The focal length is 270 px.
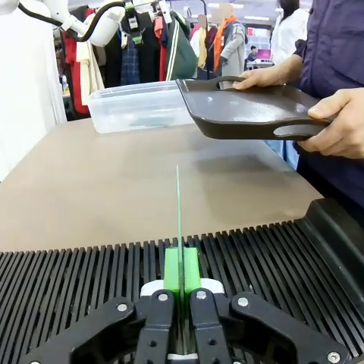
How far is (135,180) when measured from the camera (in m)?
0.47

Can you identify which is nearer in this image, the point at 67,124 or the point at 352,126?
the point at 352,126

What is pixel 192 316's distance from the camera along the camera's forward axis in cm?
10.4

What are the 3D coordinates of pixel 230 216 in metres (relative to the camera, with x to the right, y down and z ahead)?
(0.063, 0.045, 0.353)

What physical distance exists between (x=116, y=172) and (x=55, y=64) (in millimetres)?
1923

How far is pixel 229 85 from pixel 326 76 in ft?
0.89

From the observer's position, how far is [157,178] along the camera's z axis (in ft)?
1.54

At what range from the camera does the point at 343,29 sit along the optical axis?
360 millimetres

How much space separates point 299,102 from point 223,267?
426 millimetres

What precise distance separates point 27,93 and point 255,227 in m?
1.86

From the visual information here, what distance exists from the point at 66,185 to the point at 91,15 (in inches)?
67.36

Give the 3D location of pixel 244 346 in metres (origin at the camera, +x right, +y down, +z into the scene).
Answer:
(0.030, 0.077, 0.110)

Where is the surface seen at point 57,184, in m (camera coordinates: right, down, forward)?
(-0.234, 0.004, 0.478)

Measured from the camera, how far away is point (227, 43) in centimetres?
286.8

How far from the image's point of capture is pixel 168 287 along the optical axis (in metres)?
0.13

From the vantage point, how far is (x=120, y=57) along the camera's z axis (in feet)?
5.75

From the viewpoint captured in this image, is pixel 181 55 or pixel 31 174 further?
pixel 181 55

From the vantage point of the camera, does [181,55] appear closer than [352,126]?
No

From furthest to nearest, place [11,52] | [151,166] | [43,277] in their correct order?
[11,52] → [151,166] → [43,277]

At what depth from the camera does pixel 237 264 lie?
254mm

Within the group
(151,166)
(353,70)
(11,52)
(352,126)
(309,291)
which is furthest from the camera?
(11,52)

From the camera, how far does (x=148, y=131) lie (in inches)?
28.51

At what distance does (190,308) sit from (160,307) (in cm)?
1.4
